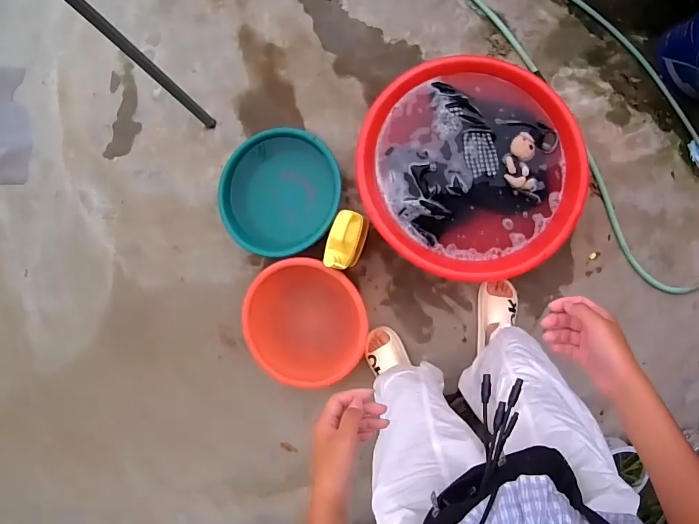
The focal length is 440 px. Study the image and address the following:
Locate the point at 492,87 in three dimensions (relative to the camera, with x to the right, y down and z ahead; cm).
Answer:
(35.8, -46.6, 102.9)

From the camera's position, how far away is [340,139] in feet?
4.327

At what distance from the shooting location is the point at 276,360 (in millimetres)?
1242

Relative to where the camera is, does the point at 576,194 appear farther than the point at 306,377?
No

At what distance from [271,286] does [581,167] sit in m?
0.876

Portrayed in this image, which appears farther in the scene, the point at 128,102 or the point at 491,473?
the point at 128,102

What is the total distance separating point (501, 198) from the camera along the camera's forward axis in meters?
1.072

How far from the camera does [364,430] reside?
1.483 feet

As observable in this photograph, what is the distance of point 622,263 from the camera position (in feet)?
3.645

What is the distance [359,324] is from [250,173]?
0.603m

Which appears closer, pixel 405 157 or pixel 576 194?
pixel 576 194

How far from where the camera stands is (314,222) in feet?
3.843

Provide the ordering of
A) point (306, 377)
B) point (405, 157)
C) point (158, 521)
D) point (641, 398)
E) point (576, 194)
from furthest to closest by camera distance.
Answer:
1. point (158, 521)
2. point (306, 377)
3. point (405, 157)
4. point (576, 194)
5. point (641, 398)

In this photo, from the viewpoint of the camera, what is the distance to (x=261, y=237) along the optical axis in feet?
3.882

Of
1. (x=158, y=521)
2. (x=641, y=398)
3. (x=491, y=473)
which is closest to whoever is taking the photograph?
(x=641, y=398)

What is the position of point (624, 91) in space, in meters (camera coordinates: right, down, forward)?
(0.823, -0.565, 1.084)

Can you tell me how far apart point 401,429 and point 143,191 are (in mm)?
1206

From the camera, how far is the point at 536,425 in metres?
0.540

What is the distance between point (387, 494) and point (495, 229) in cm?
74.5

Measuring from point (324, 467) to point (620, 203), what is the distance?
1.169 m

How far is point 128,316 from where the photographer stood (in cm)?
143.0

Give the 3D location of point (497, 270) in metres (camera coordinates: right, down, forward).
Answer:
(0.369, 0.018, 1.053)

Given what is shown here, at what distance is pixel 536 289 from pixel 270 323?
75.7 centimetres
